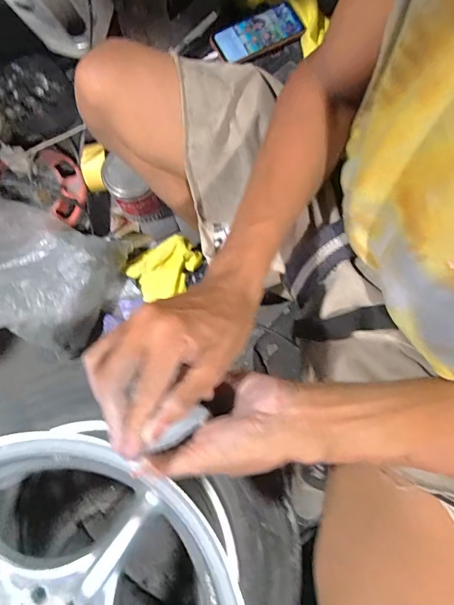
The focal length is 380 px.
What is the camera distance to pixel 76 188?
2.391 feet

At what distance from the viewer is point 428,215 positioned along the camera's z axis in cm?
24.7

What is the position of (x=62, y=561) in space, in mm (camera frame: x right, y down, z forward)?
(-164, 256, 401)

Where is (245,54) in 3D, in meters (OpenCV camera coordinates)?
(0.033, -0.432, 0.614)

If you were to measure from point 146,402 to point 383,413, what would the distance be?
0.176m

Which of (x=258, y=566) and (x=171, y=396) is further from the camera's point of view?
(x=258, y=566)

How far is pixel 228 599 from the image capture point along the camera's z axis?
39.7 cm

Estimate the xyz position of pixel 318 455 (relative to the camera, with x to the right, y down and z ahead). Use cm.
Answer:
(6.5, 10.7, 27.9)

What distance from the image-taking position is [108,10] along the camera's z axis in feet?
1.792

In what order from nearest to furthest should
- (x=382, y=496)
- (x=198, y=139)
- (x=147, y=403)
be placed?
(x=147, y=403), (x=382, y=496), (x=198, y=139)

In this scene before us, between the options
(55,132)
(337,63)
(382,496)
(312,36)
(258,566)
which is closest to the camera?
(337,63)

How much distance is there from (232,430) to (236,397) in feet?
0.105

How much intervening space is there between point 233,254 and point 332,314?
0.132m

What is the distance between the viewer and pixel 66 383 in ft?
1.910

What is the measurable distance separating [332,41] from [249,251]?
0.191 m

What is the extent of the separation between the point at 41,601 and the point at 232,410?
12.12 inches

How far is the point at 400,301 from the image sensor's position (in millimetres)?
309

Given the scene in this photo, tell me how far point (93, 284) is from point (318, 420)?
52.4cm

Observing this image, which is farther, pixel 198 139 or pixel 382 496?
pixel 198 139

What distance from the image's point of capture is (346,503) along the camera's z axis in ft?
1.196

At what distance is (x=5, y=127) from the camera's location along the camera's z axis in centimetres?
75.5

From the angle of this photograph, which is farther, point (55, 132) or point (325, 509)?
point (55, 132)

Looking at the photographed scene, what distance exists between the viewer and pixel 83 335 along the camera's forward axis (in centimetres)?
72.2
